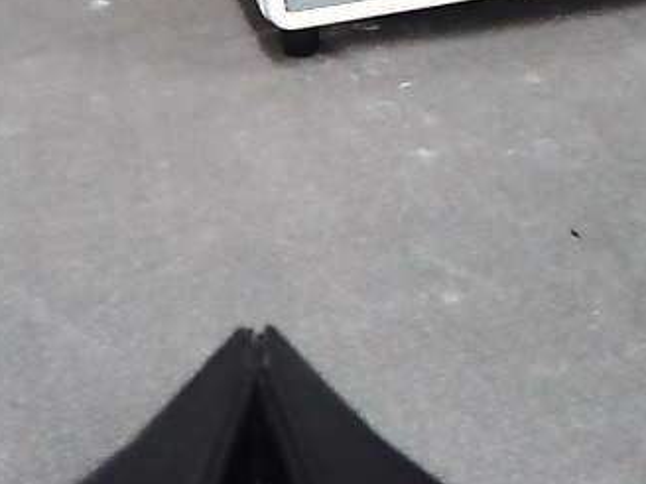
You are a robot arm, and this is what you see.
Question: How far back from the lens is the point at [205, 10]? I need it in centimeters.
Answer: 45.4 cm, roughly.

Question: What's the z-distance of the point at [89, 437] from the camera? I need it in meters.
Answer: 0.252 m from the camera.

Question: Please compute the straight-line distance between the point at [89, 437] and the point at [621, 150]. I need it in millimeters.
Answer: I get 222 mm.

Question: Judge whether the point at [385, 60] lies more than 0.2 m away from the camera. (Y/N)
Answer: Y

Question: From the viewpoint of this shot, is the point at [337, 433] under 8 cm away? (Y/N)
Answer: N

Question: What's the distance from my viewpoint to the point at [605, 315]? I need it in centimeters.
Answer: That's 28.4 cm.

